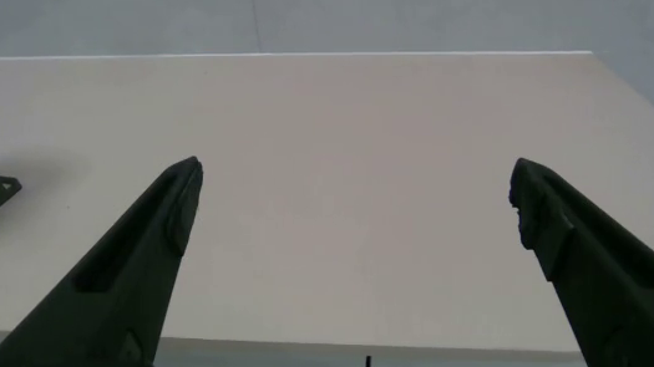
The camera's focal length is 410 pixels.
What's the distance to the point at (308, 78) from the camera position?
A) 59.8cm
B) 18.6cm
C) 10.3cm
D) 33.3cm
A) 59.8cm
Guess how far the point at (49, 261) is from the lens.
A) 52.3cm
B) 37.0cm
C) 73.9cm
B) 37.0cm
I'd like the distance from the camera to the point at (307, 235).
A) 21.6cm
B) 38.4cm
B) 38.4cm
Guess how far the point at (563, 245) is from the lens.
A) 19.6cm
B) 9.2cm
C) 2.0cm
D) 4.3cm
B) 9.2cm
